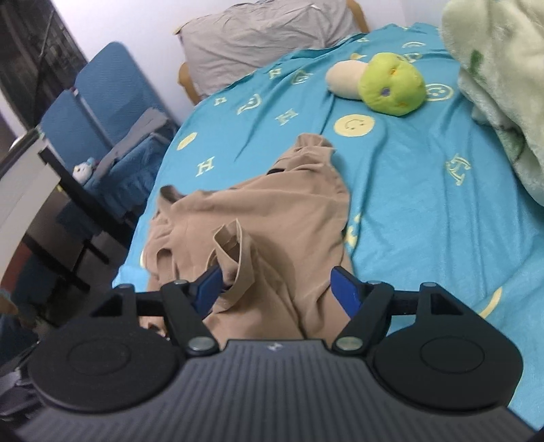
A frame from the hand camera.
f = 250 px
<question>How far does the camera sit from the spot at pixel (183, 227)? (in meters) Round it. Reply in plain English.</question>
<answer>Around 0.27 m.</answer>
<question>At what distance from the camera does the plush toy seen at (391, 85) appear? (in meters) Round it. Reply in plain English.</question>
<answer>It's roughly 0.33 m from the lens.</answer>
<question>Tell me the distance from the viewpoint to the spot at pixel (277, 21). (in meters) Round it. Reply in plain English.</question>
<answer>It's about 0.73 m away.</answer>
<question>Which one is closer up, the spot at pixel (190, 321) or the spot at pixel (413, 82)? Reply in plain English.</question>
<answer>The spot at pixel (190, 321), I think.</answer>
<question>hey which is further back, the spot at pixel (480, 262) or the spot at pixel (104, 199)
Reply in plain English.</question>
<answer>It would be the spot at pixel (104, 199).</answer>
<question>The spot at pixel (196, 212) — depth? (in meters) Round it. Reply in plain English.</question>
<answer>Depth: 0.27 m.</answer>
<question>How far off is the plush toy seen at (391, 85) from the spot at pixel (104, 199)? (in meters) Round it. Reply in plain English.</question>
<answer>Around 1.11 m, point to point.</answer>
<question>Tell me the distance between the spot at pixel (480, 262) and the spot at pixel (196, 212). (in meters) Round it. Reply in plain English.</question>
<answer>That's roughly 0.29 m.</answer>
